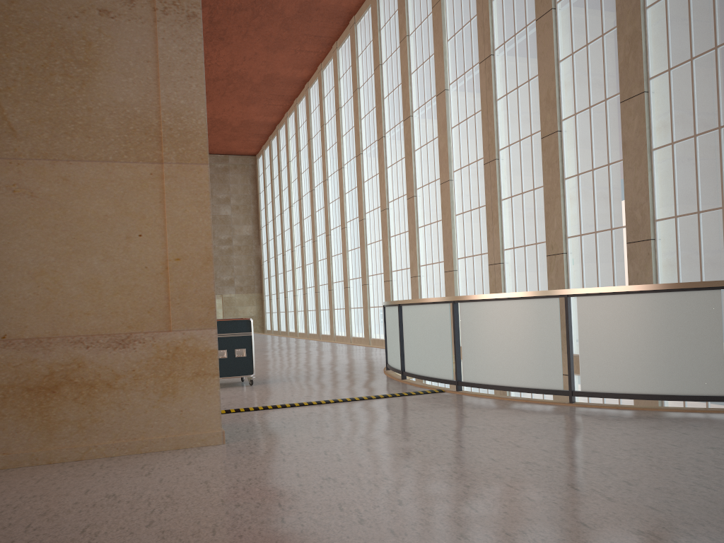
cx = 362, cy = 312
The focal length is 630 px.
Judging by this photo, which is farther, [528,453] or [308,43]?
[308,43]

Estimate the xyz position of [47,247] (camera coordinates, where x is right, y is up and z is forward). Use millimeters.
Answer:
(-3652, 760, 7271)

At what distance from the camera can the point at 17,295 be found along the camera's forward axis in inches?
282

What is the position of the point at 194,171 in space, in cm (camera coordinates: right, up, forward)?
(-209, 176, 780)

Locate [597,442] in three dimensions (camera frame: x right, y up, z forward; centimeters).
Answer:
(262, -145, 696)

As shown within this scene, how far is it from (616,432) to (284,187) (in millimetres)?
46534

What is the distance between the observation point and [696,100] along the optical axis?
537 inches

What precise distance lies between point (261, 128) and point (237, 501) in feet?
168

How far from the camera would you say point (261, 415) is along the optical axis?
996 centimetres

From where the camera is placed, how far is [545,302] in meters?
9.86

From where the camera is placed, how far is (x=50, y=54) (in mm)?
7303

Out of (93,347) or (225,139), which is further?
(225,139)

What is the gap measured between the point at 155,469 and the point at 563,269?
46.3ft

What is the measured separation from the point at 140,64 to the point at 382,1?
25.6 m

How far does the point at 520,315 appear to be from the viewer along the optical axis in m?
10.2

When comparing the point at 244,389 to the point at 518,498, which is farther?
the point at 244,389

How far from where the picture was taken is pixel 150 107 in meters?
7.67

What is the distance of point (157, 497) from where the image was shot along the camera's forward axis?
565 cm

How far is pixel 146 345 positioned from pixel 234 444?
1632 millimetres

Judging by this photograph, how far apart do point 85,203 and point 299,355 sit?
16037 mm

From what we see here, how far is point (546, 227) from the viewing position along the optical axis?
61.0ft

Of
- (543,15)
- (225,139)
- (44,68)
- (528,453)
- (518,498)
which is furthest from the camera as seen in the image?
(225,139)

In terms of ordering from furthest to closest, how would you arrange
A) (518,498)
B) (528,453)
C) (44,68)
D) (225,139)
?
(225,139), (44,68), (528,453), (518,498)
